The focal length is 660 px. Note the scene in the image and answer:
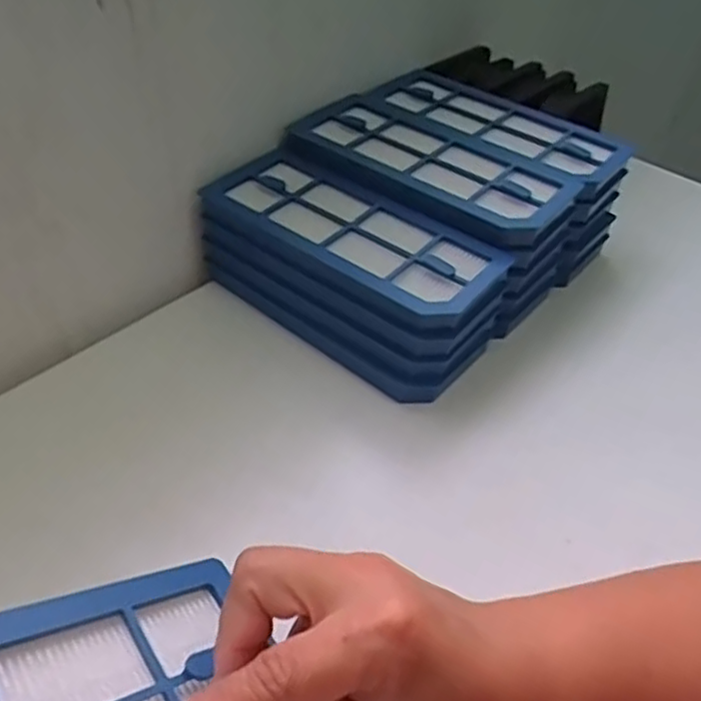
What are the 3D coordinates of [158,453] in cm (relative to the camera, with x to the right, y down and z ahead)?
(-17.5, 9.4, 60.3)

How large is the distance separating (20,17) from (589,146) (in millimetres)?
393

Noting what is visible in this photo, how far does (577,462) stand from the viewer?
0.888 metres

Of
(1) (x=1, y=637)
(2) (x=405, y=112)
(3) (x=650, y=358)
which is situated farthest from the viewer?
(3) (x=650, y=358)

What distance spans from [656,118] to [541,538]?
63.3cm

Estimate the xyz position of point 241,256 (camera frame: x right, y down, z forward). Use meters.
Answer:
(-0.078, -0.068, 0.475)

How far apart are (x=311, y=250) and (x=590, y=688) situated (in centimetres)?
29.0

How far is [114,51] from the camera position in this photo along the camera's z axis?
37.6 centimetres

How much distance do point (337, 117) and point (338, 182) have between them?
6.7 cm

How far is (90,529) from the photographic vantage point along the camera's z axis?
0.601 meters

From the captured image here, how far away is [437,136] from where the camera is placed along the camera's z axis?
1.685ft

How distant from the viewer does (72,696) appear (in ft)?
0.695

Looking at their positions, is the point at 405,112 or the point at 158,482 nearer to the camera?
the point at 405,112

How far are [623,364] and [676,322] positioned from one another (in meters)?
0.081

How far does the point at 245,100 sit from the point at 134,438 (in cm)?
31.0

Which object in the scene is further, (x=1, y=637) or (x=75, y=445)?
(x=75, y=445)

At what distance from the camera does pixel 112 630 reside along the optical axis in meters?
0.240

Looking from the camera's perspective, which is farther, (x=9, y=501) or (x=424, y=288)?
(x=9, y=501)

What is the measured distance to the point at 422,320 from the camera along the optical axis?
39.9 cm

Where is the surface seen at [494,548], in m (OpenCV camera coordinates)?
(0.202, 0.278, 0.933)

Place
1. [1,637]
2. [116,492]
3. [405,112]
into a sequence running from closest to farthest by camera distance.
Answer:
1. [1,637]
2. [405,112]
3. [116,492]

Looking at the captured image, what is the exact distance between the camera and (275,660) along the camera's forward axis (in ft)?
0.650

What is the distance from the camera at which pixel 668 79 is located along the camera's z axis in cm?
39.4
